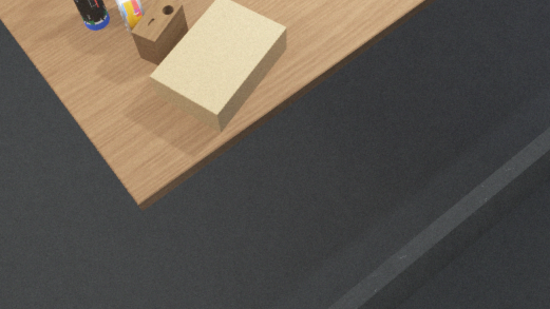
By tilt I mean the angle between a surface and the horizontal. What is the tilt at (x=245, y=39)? About 0 degrees.
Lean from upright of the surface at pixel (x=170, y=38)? About 0 degrees.
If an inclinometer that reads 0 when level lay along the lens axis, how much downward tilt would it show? About 64 degrees.
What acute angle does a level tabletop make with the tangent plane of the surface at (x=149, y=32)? About 1 degree.
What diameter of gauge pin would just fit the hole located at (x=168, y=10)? About 1.9 cm.
